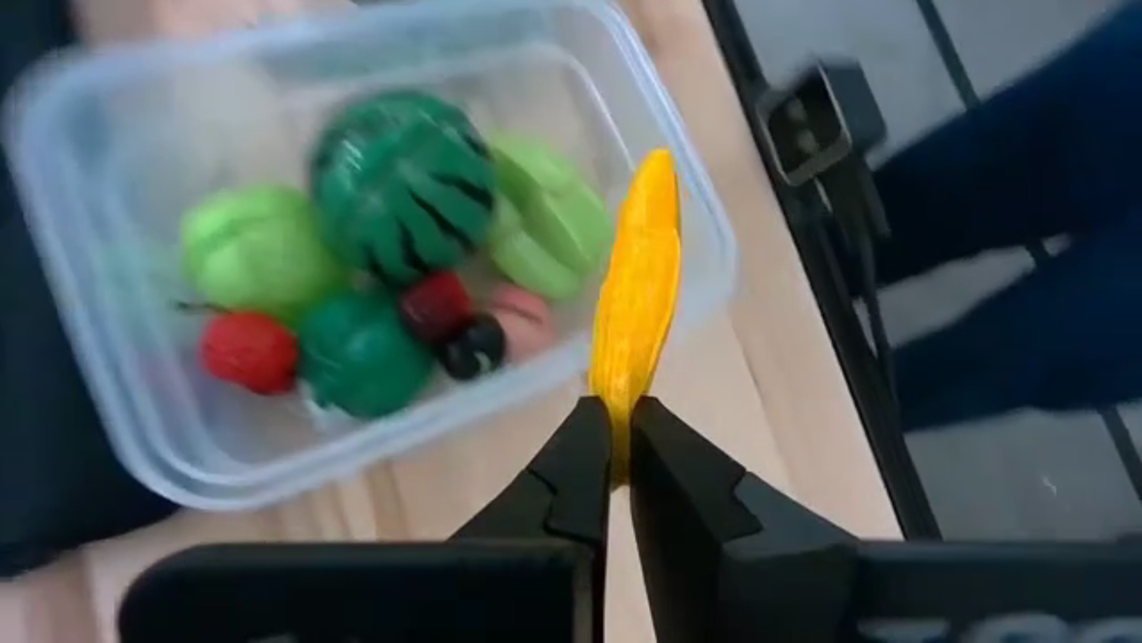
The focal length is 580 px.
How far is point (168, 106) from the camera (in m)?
0.16
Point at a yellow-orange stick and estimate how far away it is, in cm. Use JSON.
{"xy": [639, 284], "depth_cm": 11.3}
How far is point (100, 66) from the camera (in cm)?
14.6
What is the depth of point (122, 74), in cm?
14.7
